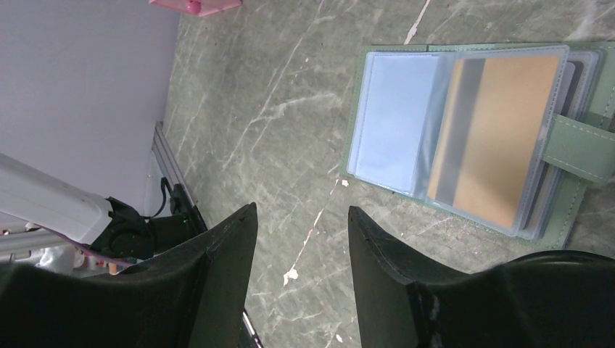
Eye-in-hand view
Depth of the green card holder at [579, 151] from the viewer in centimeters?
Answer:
14.3 centimetres
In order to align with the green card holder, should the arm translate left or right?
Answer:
right
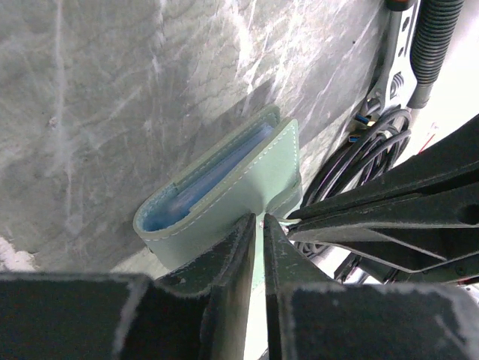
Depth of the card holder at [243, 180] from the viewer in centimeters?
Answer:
12.4 centimetres
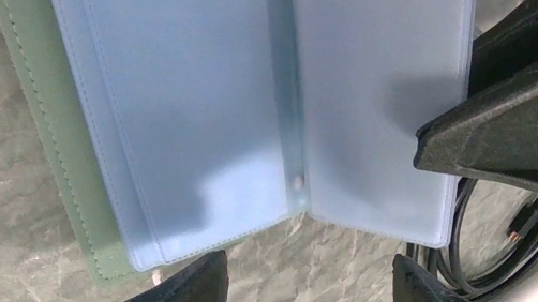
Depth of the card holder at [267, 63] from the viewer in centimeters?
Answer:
15.7 centimetres
